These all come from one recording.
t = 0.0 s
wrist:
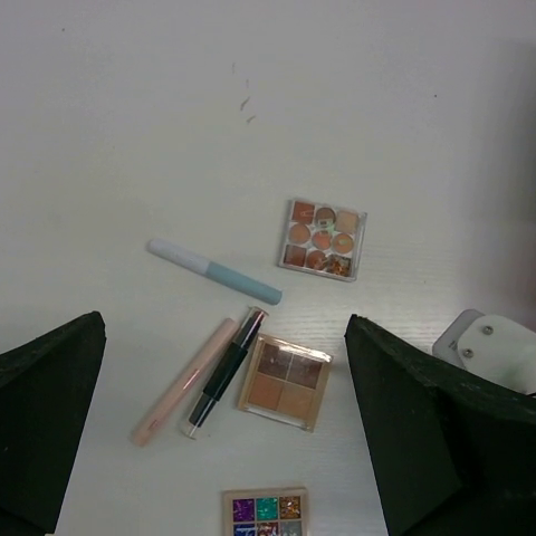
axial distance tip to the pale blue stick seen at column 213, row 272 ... 164 millimetres
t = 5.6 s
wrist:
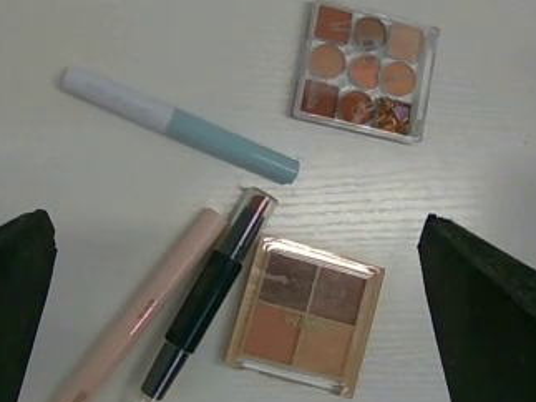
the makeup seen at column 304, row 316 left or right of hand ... right
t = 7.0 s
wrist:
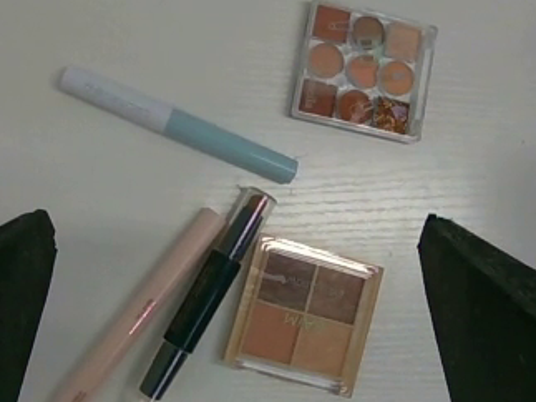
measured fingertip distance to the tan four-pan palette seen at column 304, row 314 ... 193 millimetres
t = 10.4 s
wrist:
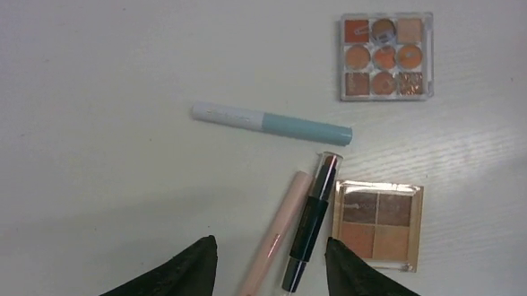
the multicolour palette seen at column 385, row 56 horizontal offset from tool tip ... 86 millimetres to the right
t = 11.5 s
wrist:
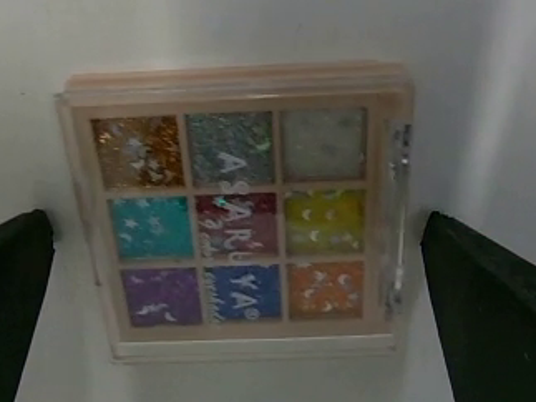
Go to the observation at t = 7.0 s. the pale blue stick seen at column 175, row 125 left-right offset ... 37 millimetres to the left
